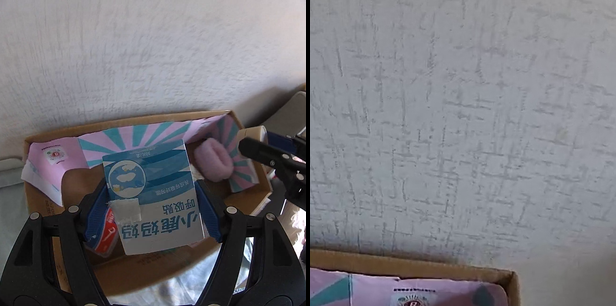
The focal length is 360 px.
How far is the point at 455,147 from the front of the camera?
17.0 centimetres

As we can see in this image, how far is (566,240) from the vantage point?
0.216m

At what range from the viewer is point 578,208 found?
197 millimetres

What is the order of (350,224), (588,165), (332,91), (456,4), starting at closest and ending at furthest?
(456,4) → (332,91) → (588,165) → (350,224)

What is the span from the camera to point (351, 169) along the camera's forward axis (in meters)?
0.177

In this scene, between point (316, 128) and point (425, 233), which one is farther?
point (425, 233)

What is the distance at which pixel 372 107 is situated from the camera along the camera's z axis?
0.154 m

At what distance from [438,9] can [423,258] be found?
162 millimetres

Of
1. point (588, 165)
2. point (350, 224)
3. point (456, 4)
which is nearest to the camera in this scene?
point (456, 4)

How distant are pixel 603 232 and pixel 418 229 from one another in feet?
0.387

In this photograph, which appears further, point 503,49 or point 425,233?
point 425,233

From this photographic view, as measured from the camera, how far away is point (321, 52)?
134 millimetres

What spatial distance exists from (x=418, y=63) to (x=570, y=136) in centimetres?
7.6

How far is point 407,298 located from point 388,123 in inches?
4.58

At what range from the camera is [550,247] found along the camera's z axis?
220mm

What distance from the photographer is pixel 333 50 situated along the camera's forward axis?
13.5cm

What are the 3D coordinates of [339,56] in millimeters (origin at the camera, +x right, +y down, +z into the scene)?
(-47, -41, 137)

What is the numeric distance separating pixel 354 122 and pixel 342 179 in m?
0.040

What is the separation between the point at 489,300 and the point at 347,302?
0.307 feet

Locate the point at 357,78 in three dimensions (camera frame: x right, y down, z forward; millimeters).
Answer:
(-42, -32, 144)

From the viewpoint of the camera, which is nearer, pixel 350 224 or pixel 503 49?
pixel 503 49

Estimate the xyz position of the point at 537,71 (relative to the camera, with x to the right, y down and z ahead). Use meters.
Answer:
(0.032, -0.035, 0.145)

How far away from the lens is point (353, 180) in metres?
0.183
